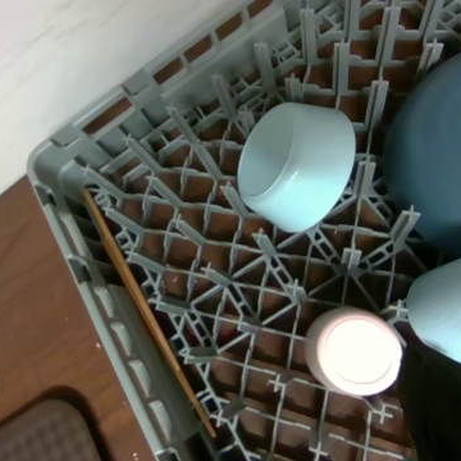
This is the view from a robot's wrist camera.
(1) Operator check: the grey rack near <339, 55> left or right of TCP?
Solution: Confirmed: right.
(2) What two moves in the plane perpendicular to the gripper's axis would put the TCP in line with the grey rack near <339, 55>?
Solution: It's 138 millimeters to the right and 58 millimeters up in the gripper's frame.
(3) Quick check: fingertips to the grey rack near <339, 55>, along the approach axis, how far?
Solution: Around 341 millimeters to go.
